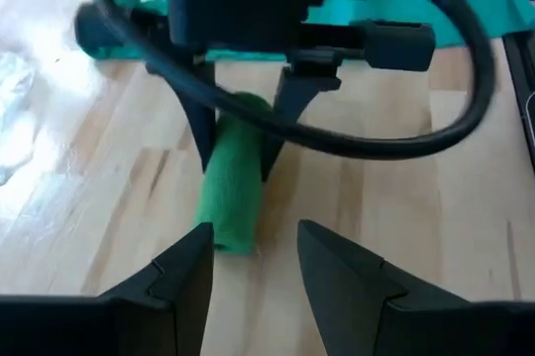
The arm's lateral step to align the jaws with the green cloth near x=228, y=208 is 0.7cm to the left.
The axial distance from the jaws to the green cloth near x=228, y=208 is 7.6cm.
